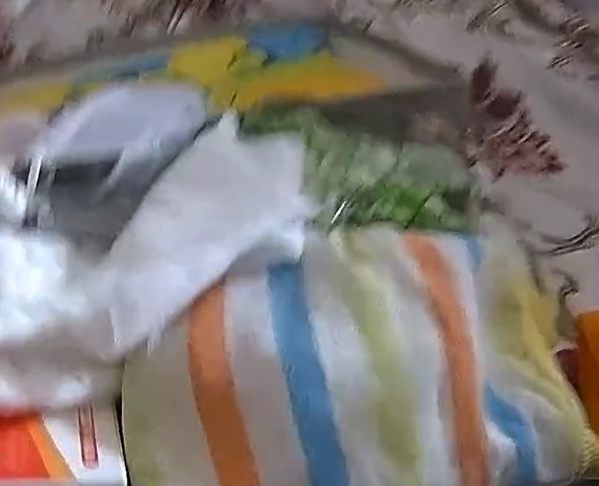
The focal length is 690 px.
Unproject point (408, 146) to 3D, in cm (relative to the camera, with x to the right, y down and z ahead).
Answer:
(5.4, -5.1, 35.0)

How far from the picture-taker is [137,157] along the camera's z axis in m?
0.247

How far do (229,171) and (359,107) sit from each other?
0.144 meters

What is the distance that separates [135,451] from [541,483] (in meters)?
0.120

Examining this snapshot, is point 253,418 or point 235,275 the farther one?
point 235,275

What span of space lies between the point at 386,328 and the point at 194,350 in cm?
5.5

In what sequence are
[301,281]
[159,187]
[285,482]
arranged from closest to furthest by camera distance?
[285,482] → [301,281] → [159,187]

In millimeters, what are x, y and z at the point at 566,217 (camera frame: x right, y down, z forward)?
(152, -19, 376)

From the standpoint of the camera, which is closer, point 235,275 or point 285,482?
point 285,482

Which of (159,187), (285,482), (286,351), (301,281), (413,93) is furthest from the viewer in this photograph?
(413,93)

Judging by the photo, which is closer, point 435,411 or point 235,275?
point 435,411

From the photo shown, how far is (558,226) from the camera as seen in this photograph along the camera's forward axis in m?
0.370

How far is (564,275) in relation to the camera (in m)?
0.338

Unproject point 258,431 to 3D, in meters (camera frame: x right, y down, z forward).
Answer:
(-0.011, 0.047, 0.170)

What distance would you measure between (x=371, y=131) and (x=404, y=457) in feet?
0.717

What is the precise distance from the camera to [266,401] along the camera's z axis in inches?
6.85

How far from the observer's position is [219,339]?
7.37 inches

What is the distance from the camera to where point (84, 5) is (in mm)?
627

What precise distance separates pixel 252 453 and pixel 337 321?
4.7cm

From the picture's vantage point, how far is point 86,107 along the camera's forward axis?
26.7cm

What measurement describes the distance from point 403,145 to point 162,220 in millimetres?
163

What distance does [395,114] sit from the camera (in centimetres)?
37.1

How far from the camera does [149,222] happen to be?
22.4cm
